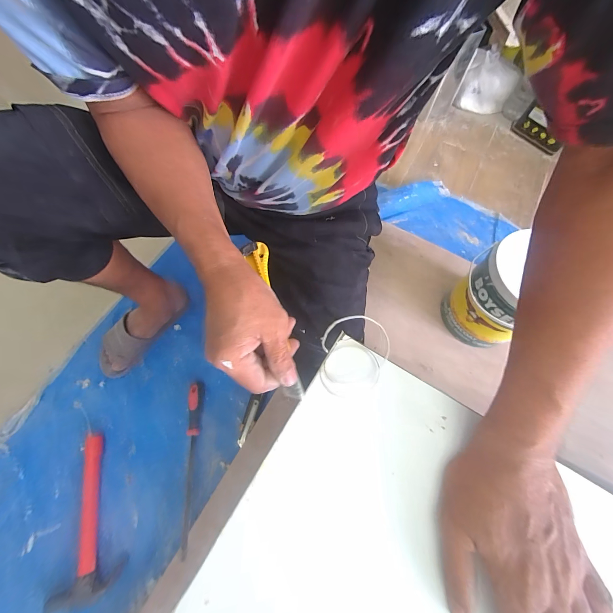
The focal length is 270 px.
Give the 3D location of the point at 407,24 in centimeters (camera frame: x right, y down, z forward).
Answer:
(5.5, -15.4, 14.9)

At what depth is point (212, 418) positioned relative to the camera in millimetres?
603

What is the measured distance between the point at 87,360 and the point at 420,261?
0.846m

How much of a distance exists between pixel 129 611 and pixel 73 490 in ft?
0.769

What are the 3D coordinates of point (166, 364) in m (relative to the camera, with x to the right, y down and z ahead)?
(-0.329, 0.137, 0.643)

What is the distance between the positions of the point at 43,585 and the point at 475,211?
4.228ft

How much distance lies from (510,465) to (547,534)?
4.7 centimetres

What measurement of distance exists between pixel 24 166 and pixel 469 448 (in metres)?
0.478

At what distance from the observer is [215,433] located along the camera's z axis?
59.3 centimetres

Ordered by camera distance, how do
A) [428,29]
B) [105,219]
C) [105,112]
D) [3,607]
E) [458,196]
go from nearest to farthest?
[428,29] < [105,112] < [105,219] < [3,607] < [458,196]

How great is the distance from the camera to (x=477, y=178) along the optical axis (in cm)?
86.8

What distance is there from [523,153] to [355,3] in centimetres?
109.7

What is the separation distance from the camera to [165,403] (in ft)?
2.011

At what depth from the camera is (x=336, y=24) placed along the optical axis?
164mm

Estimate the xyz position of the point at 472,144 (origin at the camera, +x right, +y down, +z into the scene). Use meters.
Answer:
(0.562, -0.546, 0.924)

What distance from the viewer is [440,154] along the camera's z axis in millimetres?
895

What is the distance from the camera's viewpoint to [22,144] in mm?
262

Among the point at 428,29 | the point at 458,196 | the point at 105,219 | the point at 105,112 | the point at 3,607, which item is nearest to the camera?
the point at 428,29

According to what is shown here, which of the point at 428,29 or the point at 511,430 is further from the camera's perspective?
the point at 511,430

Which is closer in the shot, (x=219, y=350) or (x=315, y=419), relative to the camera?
(x=219, y=350)

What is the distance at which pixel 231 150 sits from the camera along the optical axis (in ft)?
0.912

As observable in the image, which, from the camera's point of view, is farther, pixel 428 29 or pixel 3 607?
pixel 3 607

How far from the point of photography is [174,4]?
153 mm
